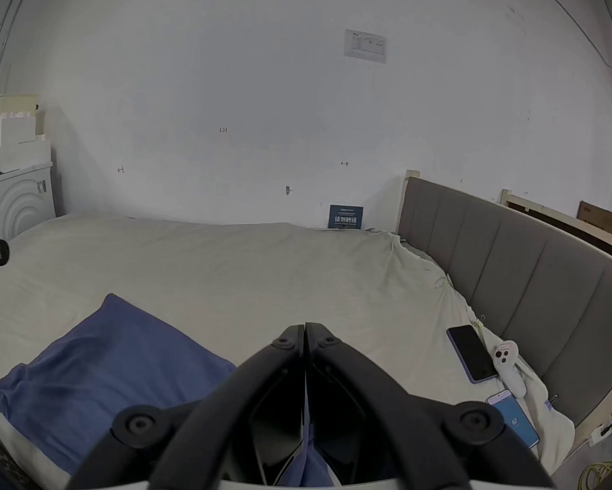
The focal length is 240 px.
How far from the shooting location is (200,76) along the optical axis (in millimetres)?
886

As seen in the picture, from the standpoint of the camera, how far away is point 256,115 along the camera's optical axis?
3.247ft

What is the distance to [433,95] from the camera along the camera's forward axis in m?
0.971

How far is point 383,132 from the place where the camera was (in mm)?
1050

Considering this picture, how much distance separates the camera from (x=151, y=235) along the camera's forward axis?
34.69 inches

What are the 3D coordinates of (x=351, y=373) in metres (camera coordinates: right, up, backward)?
(0.014, -0.042, -0.069)

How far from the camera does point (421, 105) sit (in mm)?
992

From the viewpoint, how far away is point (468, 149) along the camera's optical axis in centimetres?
108.9

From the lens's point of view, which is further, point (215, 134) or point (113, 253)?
point (215, 134)

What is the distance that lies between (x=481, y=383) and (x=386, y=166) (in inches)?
41.01

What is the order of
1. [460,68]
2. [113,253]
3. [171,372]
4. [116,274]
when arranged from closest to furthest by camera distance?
[171,372] < [116,274] < [113,253] < [460,68]

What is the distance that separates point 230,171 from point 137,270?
26.11 inches

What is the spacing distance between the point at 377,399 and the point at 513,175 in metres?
1.854

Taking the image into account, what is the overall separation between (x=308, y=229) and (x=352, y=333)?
26.88 inches

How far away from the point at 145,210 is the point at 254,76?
36.43 inches

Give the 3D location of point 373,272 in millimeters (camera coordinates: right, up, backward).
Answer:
(220, -91, -748)

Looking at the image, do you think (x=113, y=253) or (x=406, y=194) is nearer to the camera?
(x=113, y=253)

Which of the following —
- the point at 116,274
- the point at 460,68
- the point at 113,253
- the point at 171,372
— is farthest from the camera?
the point at 460,68

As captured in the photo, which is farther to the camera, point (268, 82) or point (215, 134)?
point (215, 134)

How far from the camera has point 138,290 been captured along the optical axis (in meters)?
0.536

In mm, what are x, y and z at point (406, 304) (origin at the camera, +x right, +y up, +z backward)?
(269, -164, -591)

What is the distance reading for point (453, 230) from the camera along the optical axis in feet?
2.238

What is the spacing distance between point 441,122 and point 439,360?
118.5cm
